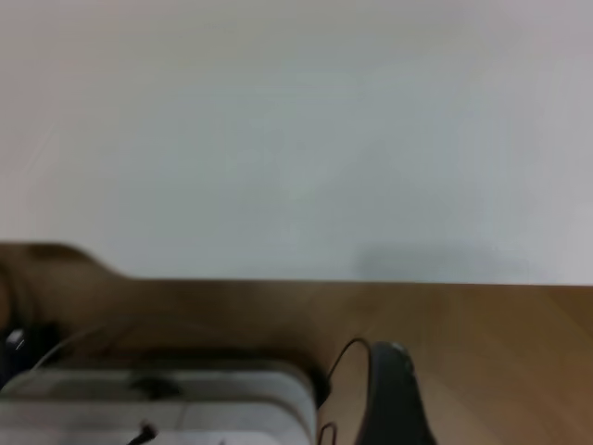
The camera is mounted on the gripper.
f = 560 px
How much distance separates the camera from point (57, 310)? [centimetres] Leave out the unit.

43.6

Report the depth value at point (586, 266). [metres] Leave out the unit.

0.406

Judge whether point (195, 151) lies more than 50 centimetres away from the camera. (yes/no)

no

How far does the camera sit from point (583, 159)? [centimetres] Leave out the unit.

40.6

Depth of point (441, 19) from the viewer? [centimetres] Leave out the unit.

41.2

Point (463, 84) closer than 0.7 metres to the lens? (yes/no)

yes

